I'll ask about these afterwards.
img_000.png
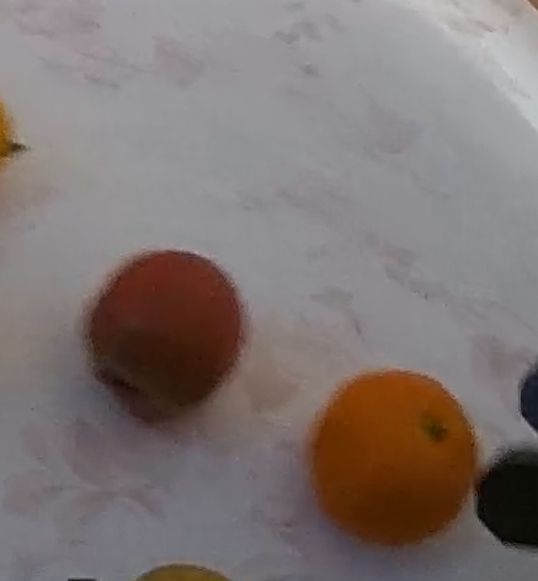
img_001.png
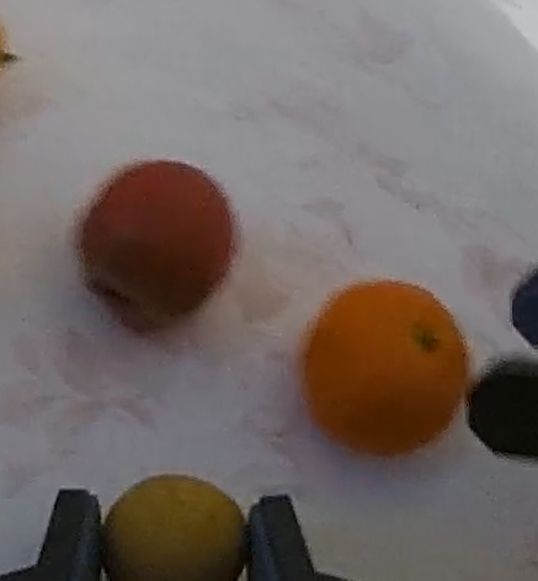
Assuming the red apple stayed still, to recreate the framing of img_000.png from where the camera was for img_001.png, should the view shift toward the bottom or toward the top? toward the top
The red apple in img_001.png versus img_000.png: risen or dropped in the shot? risen
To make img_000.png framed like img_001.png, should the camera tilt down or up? down
